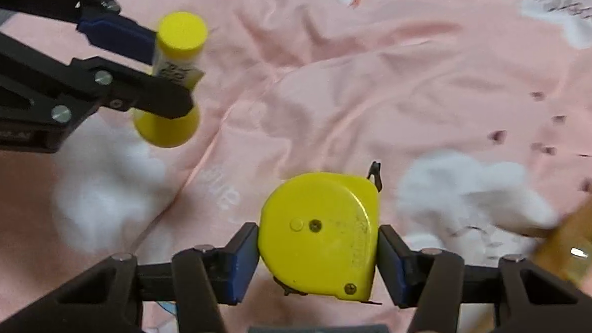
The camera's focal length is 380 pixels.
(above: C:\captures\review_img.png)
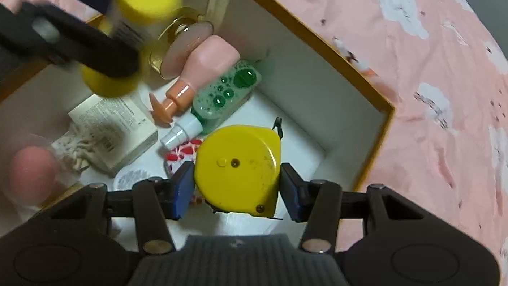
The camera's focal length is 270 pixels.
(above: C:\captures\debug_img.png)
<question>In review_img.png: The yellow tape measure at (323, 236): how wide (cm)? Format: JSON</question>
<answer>{"answer_cm": 4.2}</answer>
